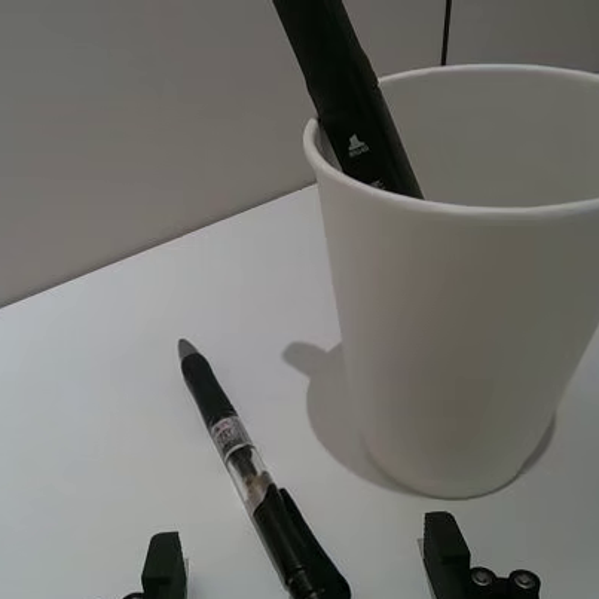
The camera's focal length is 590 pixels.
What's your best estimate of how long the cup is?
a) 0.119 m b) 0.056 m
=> a
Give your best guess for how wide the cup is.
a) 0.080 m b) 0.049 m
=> a
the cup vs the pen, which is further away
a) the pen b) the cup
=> a
